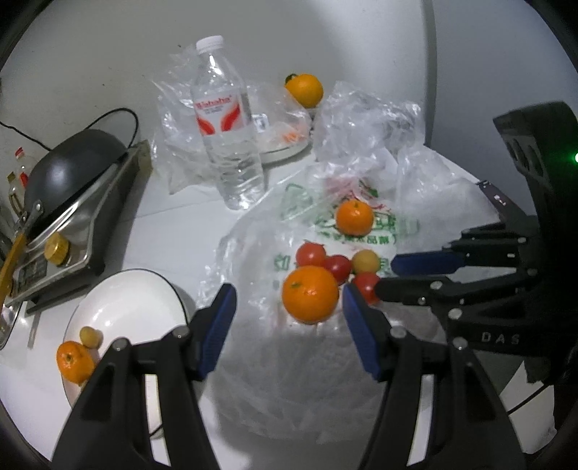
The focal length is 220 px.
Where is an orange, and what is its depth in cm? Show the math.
Location: (310, 296)
Endpoints: (302, 322), (317, 266)
Size in the image = √((317 - 302)² + (322 - 266)²) = 58 px
Physical size ≈ 4.3 cm
Distance from the camera = focal length · physical size / size in the image = 220 · 4.3 / 58 = 16.3 cm
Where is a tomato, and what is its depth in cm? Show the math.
Location: (338, 265)
Endpoints: (330, 256), (348, 277)
Size in the image = √((348 - 330)² + (277 - 256)²) = 28 px
Physical size ≈ 2.4 cm
Distance from the camera = focal length · physical size / size in the image = 220 · 2.4 / 28 = 18.9 cm
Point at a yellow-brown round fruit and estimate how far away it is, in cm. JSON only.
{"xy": [366, 261], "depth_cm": 18.2}
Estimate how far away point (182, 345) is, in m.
0.068
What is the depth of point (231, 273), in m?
0.155
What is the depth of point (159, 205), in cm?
34.0
